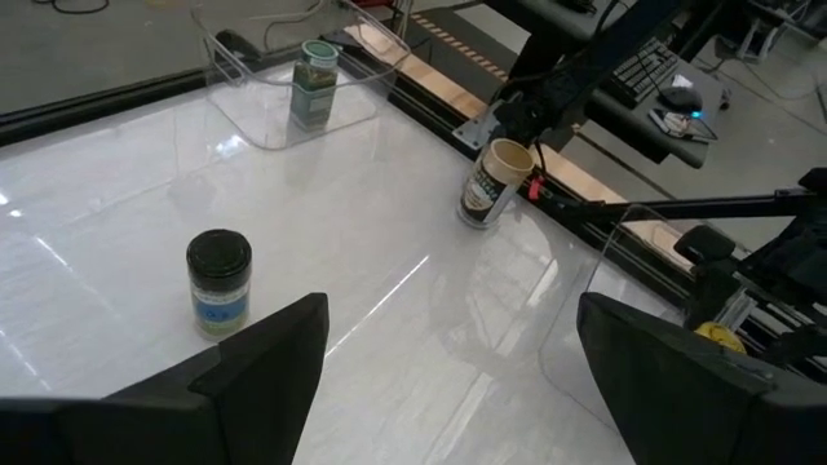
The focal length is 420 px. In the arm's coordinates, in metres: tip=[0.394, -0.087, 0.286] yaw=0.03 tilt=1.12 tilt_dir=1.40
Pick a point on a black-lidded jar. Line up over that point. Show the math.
Black-lidded jar: pixel (220, 251)
Going straight down, the gripper lands: below the image
Gap right in the image ≈ -0.091 m
Gap up in the image ≈ 0.137 m
Image right, in the arm's axes = (cos(yaw), sin(yaw)) = (cos(0.03), sin(0.03)) = (1.000, 0.030)
Image up, in the arm's axes = (-sin(yaw), cos(yaw)) = (-0.030, 1.000)
Move = gap right × image right + gap up × image up = -0.091 × (1.000, 0.030) + 0.137 × (-0.030, 1.000) = (-0.095, 0.134) m
Target = tip + move = (0.394, -0.087) + (-0.095, 0.134) = (0.299, 0.047) m
Distance to move = √((-0.095)² + 0.134²) = 0.164 m
Lined up before moving (within 0.02 m)? 0.164 ≥ 0.02, so no
